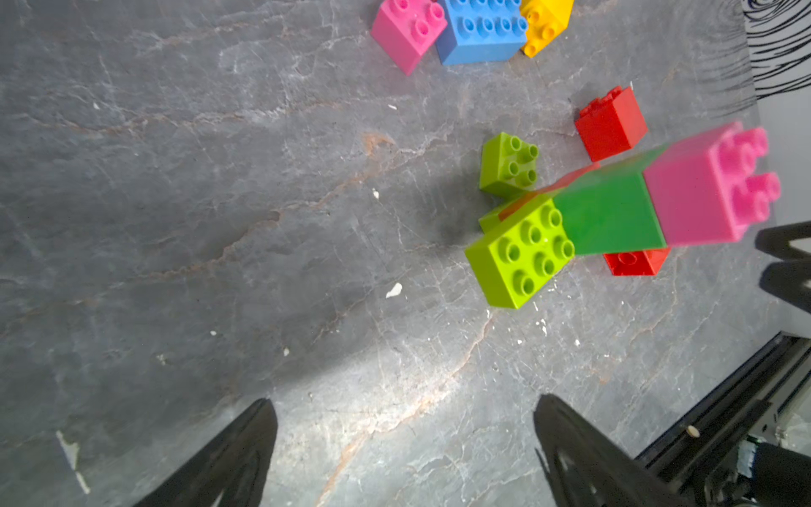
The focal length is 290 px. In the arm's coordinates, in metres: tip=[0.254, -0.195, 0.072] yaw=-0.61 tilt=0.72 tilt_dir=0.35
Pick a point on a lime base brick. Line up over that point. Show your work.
Lime base brick: at (525, 249)
Where the gripper would land: (348, 366)
Offset right in the image ≈ 0.066 m
Offset up in the image ≈ 0.057 m
Image right, in the arm's axes = (cos(yaw), sin(yaw)) = (cos(-0.61), sin(-0.61)) = (0.820, -0.573)
Image up, in the arm's axes = (-sin(yaw), cos(yaw)) = (0.573, 0.820)
Move = offset right × image right + offset up × image up = 0.066 × (0.820, -0.573) + 0.057 × (0.573, 0.820) = (0.087, 0.009) m
New position = tip + move = (0.254, -0.195) + (0.087, 0.009) = (0.341, -0.186) m
Distance to move = √(0.087² + 0.009²) = 0.087 m
Lined up already (within 0.02 m)? 0.087 ≥ 0.02, so no
